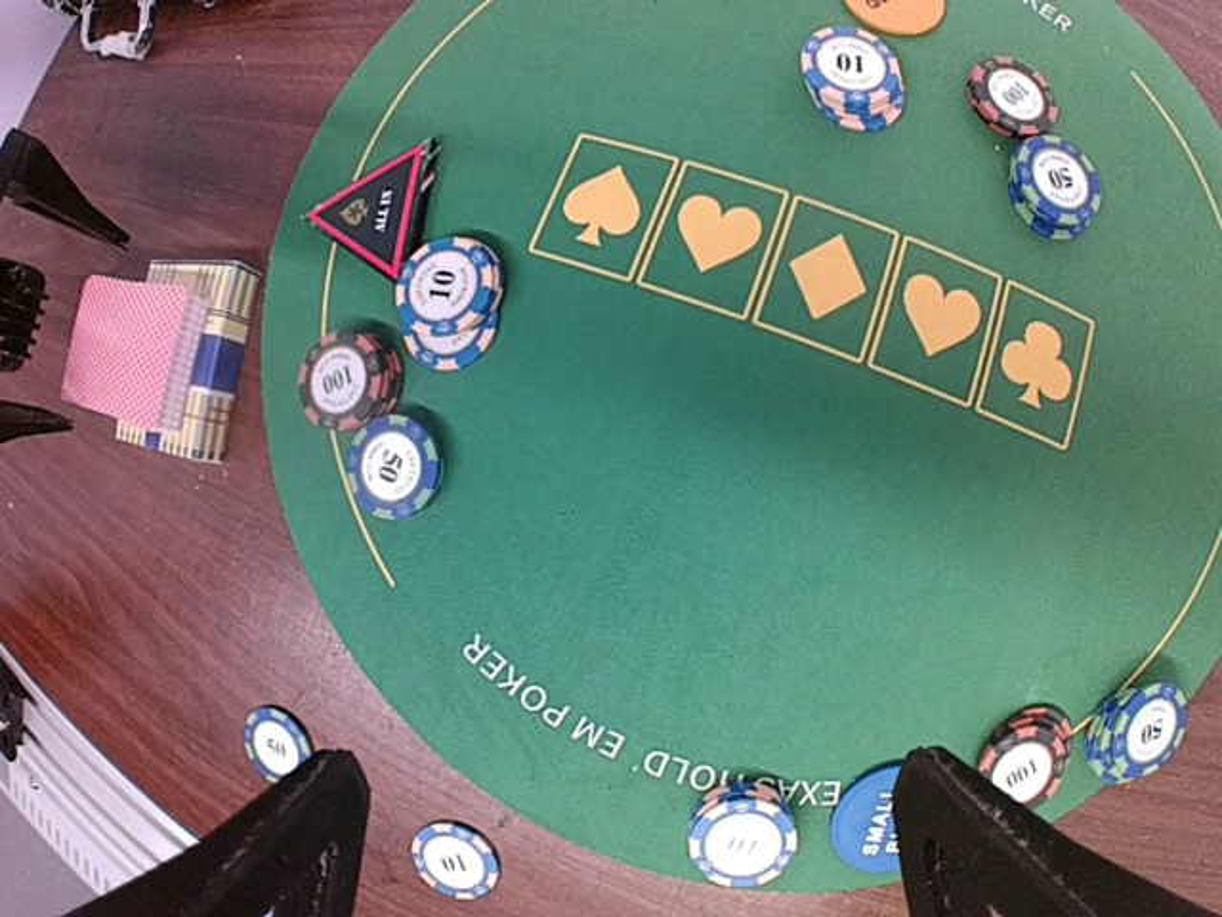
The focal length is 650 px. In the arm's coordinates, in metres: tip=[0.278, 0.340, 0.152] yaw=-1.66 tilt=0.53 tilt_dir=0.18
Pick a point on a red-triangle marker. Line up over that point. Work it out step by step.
Red-triangle marker: pixel (375, 218)
Where the gripper would land: (689, 639)
Gap right in the image ≈ -0.121 m
Gap up in the image ≈ 0.167 m
Image right, in the arm's axes = (cos(yaw), sin(yaw)) = (cos(-1.66), sin(-1.66)) = (-0.089, -0.996)
Image up, in the arm's axes = (-sin(yaw), cos(yaw)) = (0.996, -0.089)
Move = gap right × image right + gap up × image up = -0.121 × (-0.089, -0.996) + 0.167 × (0.996, -0.089) = (0.177, 0.106) m
New position = tip + move = (0.278, 0.340) + (0.177, 0.106) = (0.455, 0.446) m
Length of the move = √(0.177² + 0.106²) = 0.206 m
Already lined up (within 0.02 m)? 0.206 ≥ 0.02, so no
